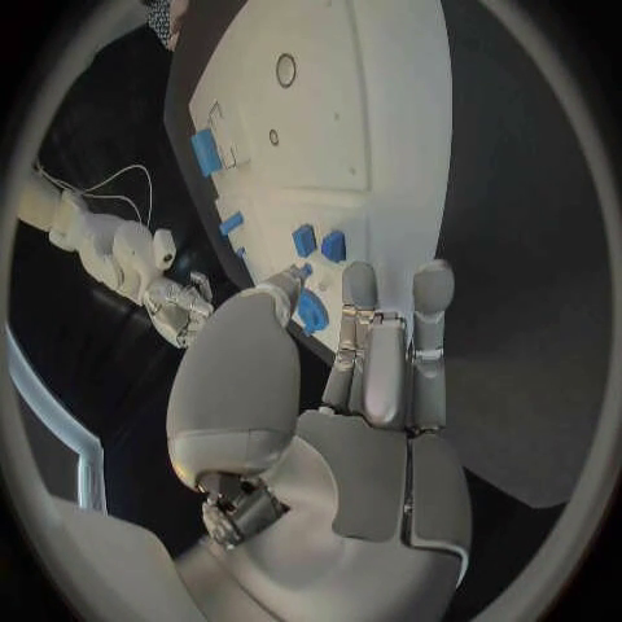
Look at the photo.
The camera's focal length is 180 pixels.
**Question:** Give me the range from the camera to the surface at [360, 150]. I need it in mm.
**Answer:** 92

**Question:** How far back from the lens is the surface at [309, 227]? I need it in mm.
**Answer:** 158

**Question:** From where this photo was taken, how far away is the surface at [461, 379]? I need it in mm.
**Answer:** 130

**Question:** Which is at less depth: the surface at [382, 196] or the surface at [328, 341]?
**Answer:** surface at [382, 196]

